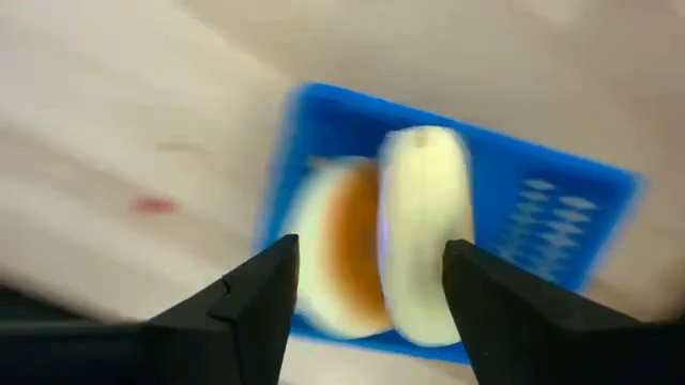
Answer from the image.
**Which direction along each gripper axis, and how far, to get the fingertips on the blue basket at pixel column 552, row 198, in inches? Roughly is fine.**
right: 5; down: 1; forward: 4

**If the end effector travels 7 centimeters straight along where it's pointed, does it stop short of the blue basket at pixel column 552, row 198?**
yes

